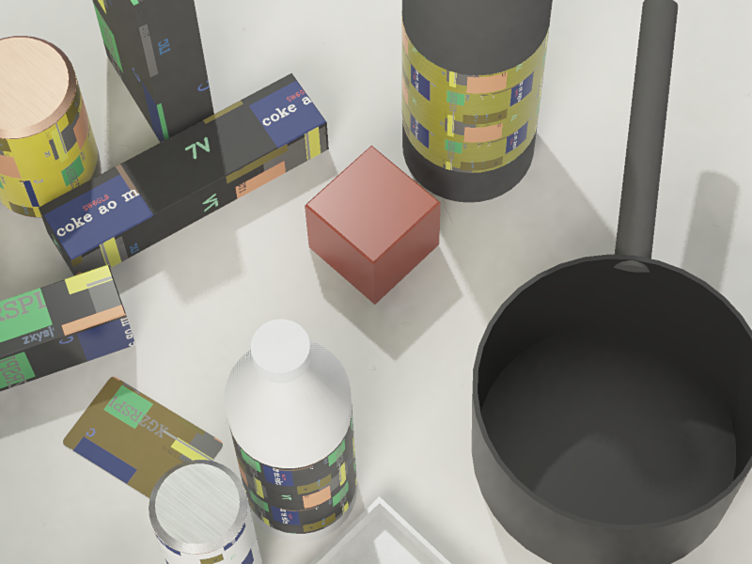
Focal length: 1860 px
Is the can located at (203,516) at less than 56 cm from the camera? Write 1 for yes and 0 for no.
0
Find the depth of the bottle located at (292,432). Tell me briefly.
Estimated at 97.9 cm.
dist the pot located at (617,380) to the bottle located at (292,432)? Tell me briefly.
roughly 26.6 cm
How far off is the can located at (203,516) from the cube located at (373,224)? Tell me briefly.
Close to 24.3 cm.
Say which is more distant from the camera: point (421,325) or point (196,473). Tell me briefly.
Point (421,325) is the farther one.
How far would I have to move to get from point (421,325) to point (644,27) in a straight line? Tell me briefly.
I get 23.2 cm.
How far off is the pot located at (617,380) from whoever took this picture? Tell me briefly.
I'd say 116.0 cm.
